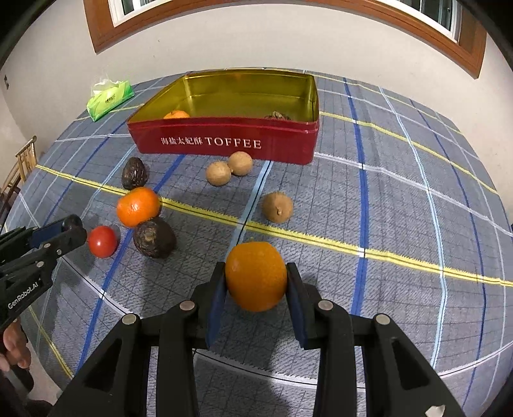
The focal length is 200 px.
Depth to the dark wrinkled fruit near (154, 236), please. 14.1 centimetres
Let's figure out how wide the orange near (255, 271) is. 3.3 centimetres
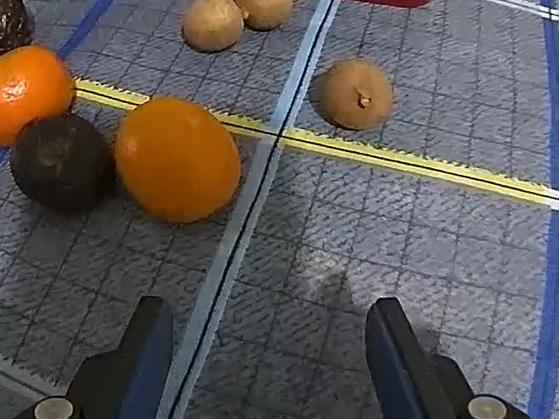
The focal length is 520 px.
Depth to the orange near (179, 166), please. 14.9 centimetres
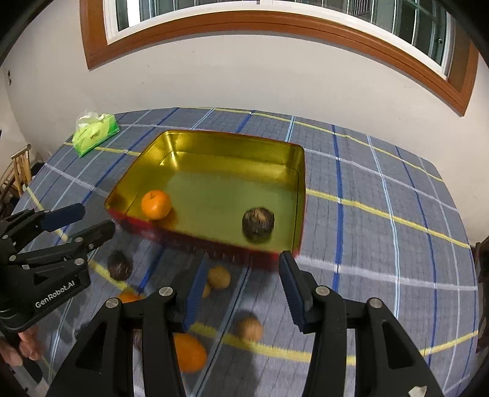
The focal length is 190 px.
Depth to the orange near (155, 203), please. 21.6 centimetres
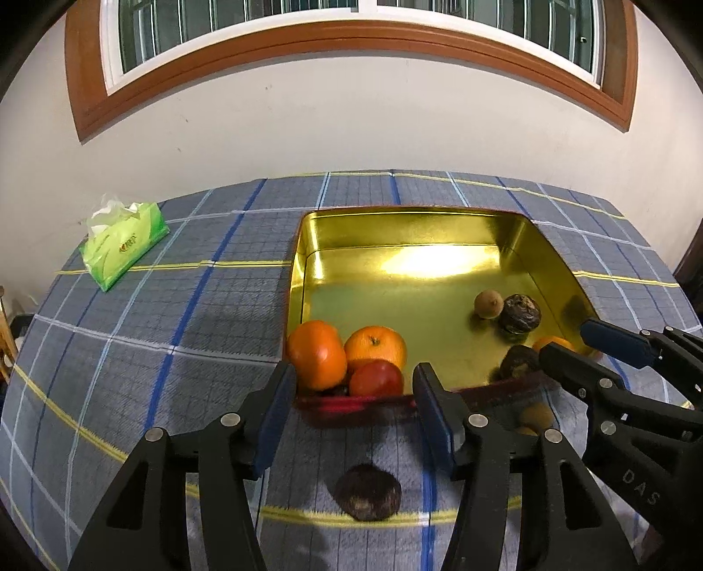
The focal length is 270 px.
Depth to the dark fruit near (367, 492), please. 11.5 centimetres
